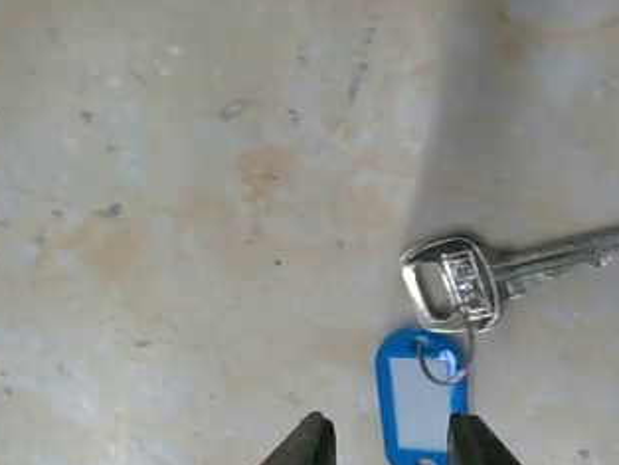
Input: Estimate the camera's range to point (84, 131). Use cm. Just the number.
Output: 18.5
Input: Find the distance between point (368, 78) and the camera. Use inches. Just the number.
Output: 6.3
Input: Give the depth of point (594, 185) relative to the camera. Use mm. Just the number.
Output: 155
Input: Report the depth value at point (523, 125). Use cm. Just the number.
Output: 15.4
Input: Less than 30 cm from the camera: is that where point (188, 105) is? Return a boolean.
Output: True
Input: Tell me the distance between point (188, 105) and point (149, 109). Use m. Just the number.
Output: 0.009
